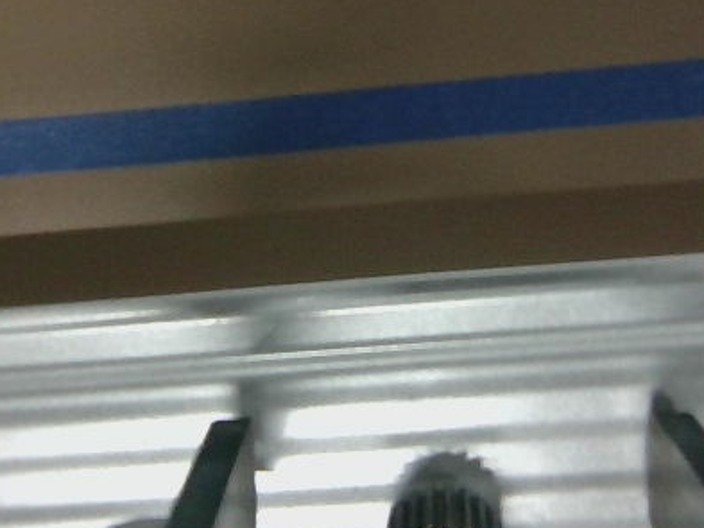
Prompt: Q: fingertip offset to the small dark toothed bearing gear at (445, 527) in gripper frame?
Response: That's 2 millimetres left, 6 millimetres down and 17 millimetres back.

